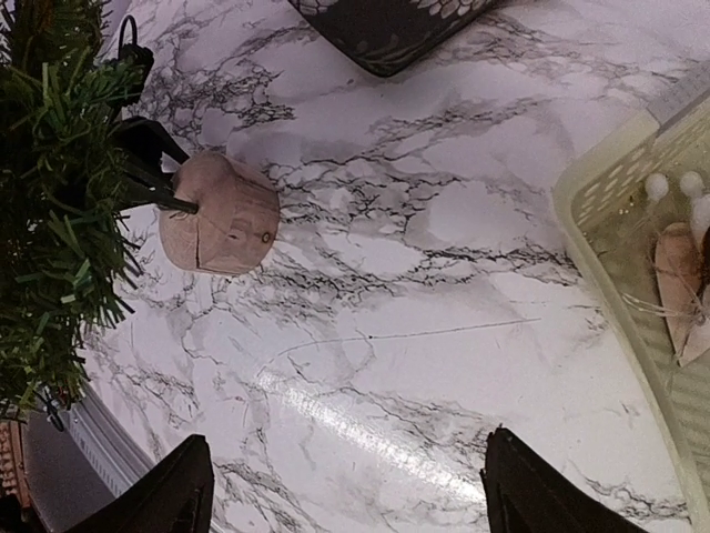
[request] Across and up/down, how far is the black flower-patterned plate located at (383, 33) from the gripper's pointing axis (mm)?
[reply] Right 30 mm, up 134 mm
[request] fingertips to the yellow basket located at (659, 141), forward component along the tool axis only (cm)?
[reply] 7.4 cm
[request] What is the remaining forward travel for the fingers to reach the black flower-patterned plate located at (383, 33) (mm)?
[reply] 251 mm
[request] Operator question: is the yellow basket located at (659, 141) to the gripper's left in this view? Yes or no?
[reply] No
